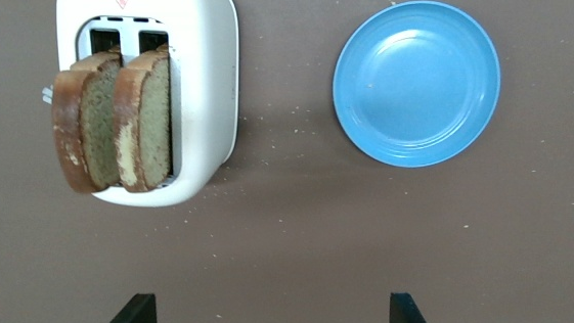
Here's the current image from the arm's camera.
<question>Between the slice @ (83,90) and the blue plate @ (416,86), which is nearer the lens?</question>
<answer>Pretty sure it's the slice.</answer>
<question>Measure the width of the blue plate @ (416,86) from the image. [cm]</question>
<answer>My estimate is 19.6 centimetres.</answer>
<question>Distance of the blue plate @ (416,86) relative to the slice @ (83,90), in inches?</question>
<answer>I get 14.4 inches.</answer>
